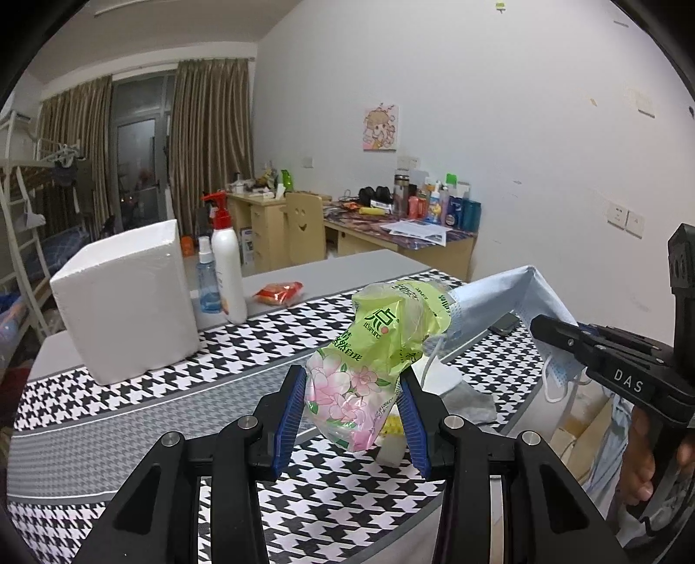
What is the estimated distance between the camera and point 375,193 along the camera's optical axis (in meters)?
1.379

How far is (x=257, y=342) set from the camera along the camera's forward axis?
0.356 meters

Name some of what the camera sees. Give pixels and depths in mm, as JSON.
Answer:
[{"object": "pump bottle", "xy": [228, 278], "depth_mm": 352}, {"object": "white foam box", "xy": [126, 300], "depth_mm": 222}]

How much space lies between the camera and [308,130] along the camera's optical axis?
2.011 metres

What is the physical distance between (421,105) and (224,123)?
2.962 metres

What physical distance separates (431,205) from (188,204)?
316.5 cm

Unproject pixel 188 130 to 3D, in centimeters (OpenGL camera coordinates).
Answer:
(-210.7, 224.6, -247.8)

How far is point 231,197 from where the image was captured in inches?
92.45

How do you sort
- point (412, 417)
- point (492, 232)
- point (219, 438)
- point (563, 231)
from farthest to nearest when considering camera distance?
point (492, 232) → point (563, 231) → point (412, 417) → point (219, 438)

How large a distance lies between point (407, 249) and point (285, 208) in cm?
87.6

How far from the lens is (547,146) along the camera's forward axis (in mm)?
731

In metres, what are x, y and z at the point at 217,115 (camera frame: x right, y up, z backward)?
(-1.776, 2.514, -2.612)

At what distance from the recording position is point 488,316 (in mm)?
172

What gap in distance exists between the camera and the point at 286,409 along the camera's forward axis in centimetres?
8.5

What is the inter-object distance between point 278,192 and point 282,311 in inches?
65.72

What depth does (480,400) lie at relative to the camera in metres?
0.254

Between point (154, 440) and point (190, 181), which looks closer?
point (154, 440)

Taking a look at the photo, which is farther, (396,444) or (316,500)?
(396,444)
